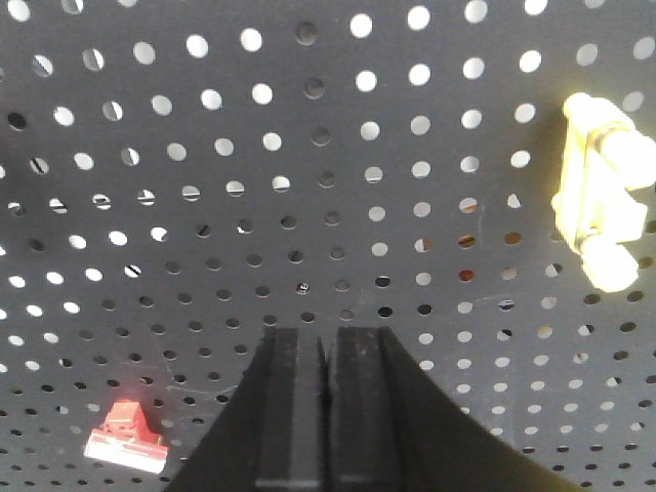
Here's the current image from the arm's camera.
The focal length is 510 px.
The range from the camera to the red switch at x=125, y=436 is 22.8 cm.
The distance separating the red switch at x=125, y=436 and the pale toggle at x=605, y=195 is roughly 21.3 cm.
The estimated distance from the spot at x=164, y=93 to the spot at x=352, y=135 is 5.9 cm.
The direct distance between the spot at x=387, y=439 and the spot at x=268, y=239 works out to 11.4 cm.
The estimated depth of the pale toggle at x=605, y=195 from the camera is 13.6 cm.
